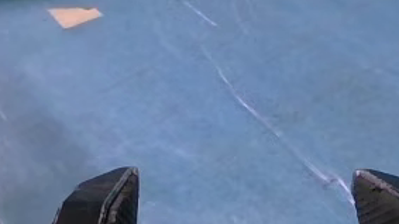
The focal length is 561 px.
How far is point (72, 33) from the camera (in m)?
0.315
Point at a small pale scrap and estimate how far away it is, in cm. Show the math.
Location: (74, 16)
Edge pixels: (54, 18), (96, 18)
Size in the image = 96 - 54 = 42 px
Actual size ≈ 2.6 cm
Depth = focal length * actual size / size in the image = 561 * 2.6 / 42 = 34.7 cm
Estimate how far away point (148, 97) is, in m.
0.269
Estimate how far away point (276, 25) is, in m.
0.299
